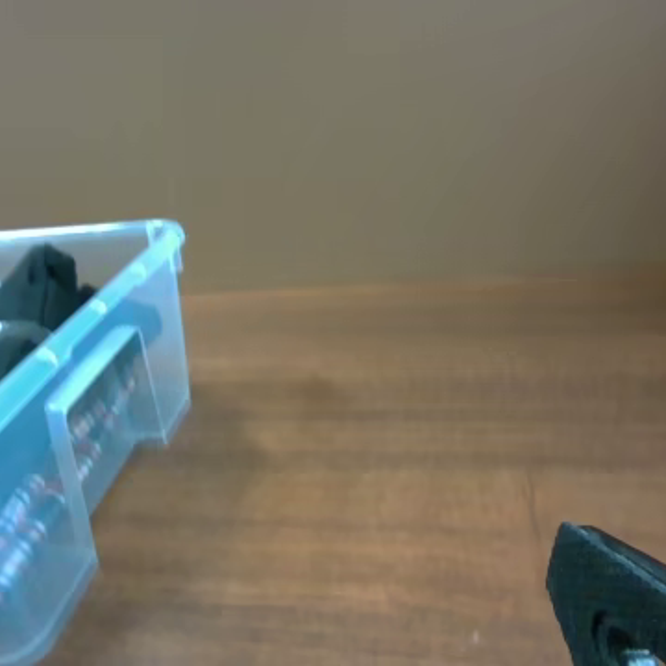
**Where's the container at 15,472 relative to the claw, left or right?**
left

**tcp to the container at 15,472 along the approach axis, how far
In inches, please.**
approximately 5.4in

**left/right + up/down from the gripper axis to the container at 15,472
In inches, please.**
4.5in left / 3.6in down

